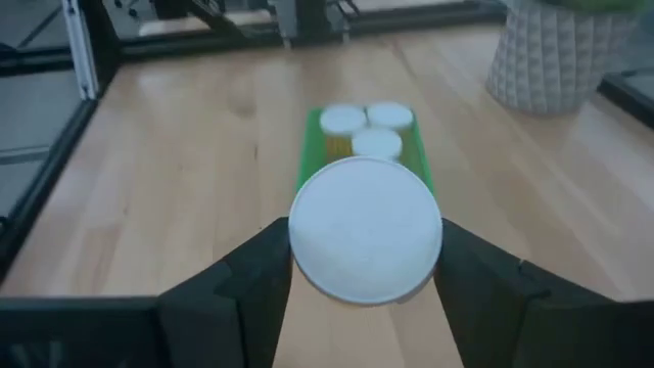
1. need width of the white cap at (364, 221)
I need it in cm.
4.4
